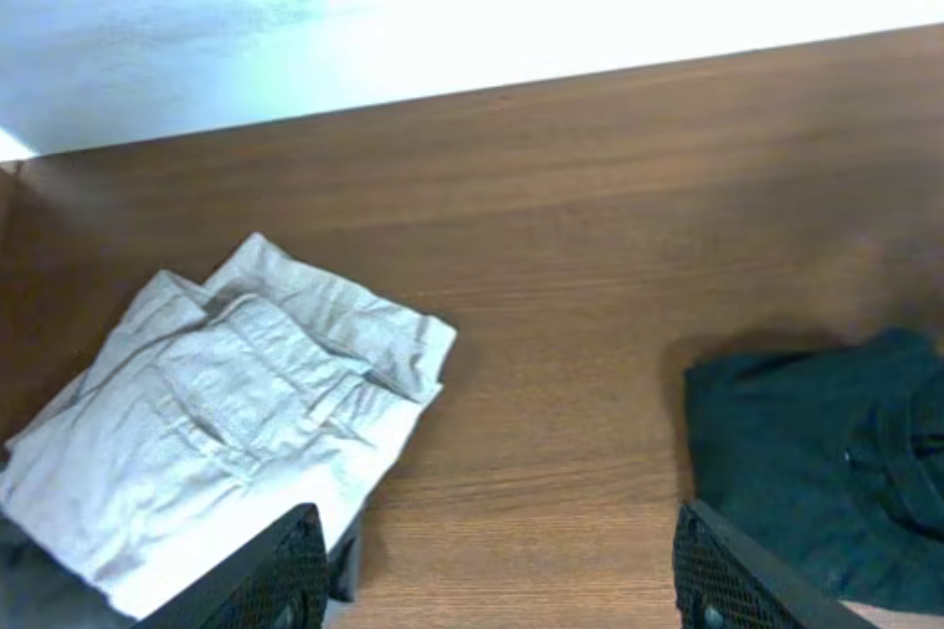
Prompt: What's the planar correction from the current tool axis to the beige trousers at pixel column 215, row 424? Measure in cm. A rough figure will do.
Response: left: 21, down: 18

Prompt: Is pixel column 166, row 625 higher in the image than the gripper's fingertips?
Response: no

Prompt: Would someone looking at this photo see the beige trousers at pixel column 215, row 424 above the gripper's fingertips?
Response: yes

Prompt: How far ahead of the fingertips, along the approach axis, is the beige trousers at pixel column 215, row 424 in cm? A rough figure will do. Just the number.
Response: 28

